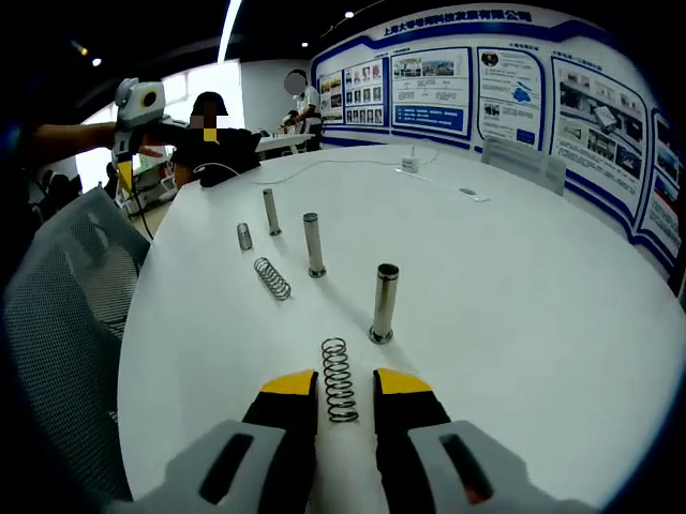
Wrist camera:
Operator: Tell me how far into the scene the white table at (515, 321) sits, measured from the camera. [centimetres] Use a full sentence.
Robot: Judging by eye, the white table at (515, 321) is 14.7cm from the camera.
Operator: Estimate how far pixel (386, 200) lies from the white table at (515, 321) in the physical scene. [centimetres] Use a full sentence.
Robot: The distance of the white table at (515, 321) from pixel (386, 200) is about 26.8cm.
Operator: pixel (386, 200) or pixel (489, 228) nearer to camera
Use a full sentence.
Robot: Weighing pixel (386, 200) against pixel (489, 228) for camera distance, the nearer is pixel (489, 228).
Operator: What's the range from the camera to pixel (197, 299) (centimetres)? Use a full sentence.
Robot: Pixel (197, 299) has a depth from the camera of 18.0cm.
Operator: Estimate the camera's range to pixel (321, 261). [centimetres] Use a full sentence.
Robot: Seen from the camera, pixel (321, 261) lies at a depth of 19.9cm.
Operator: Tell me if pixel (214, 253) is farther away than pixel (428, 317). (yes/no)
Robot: Yes.
